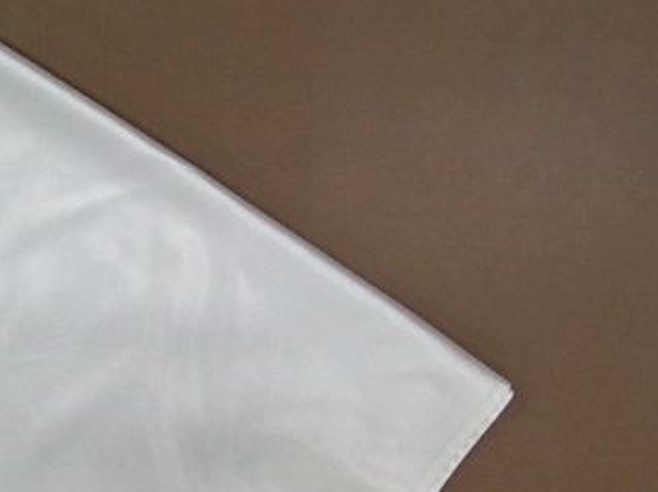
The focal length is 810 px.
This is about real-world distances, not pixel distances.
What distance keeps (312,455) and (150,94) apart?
11.05 inches

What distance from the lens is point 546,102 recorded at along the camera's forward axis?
56.6cm

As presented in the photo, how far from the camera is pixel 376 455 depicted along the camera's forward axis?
57.1 cm

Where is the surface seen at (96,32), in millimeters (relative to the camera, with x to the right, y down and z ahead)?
(-161, -148, 580)

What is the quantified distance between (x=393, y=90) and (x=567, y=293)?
0.190m

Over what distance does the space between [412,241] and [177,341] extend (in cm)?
18.2

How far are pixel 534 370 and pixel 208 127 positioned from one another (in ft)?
0.948

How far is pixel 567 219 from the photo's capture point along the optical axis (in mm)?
566

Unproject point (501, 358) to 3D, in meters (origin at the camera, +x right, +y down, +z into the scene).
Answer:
(0.124, 0.081, 0.569)

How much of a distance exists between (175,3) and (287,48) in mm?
84

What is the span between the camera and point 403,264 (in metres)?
0.571

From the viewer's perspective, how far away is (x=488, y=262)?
1.866 ft

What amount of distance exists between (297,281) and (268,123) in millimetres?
113

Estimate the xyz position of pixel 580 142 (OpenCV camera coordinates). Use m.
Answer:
(0.178, -0.073, 0.566)

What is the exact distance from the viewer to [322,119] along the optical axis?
573 millimetres

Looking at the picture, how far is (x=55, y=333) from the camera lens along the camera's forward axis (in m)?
0.584

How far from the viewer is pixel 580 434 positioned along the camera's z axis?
567 mm

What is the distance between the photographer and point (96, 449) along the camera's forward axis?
582 millimetres
